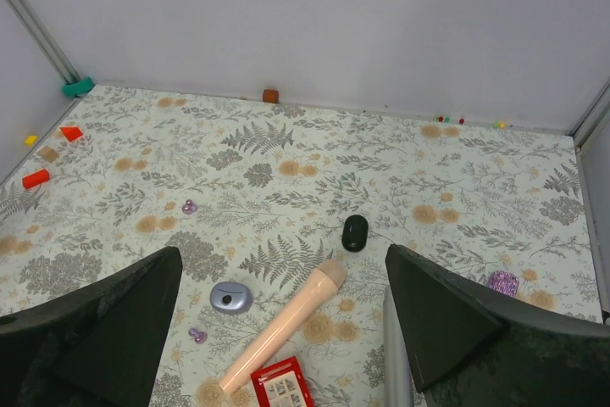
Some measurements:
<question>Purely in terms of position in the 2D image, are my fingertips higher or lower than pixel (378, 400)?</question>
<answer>higher</answer>
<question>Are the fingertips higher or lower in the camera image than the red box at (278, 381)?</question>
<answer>higher</answer>
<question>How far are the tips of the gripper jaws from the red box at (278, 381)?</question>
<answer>40.8 cm</answer>
